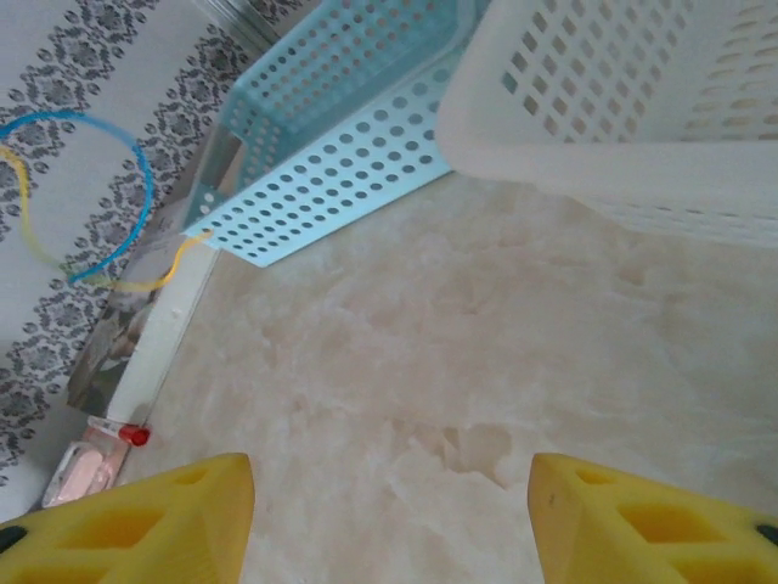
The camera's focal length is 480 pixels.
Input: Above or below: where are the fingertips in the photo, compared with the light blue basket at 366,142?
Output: The fingertips appear below the light blue basket at 366,142 in the photo.
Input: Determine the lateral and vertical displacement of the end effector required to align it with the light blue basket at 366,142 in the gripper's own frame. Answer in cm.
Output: The gripper should go 1.4 cm to the left and 2.7 cm up.
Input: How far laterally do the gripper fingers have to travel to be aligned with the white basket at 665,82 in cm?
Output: 13.5 cm to the right, roughly.
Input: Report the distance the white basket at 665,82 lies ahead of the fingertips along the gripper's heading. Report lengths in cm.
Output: Approximately 18.5 cm.
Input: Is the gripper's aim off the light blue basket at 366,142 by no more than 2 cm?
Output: No.
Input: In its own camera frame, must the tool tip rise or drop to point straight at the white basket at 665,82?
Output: Camera frame says up.
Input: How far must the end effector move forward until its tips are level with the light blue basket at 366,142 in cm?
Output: 25.6 cm forward.
